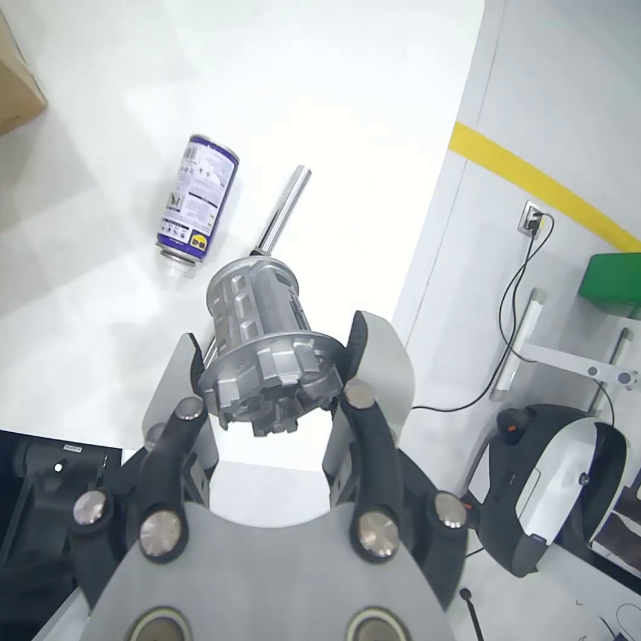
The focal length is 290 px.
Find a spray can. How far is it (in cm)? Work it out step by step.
Pixel: (198, 195)
Edges: (177, 258), (216, 144)
Span in the image = sqrt((216 - 177)^2 + (258 - 144)^2) = 120 px
Physical span ≈ 10.1 cm
Distance from the camera = focal length * physical span / span in the image = 290 * 10.1 / 120 = 24.4 cm
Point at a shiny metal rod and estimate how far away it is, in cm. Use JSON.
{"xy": [284, 209], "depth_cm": 29.2}
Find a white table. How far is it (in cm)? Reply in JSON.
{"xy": [267, 79], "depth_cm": 27.2}
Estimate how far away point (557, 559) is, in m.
0.956
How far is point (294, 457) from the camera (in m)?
0.354
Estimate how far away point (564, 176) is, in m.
1.137
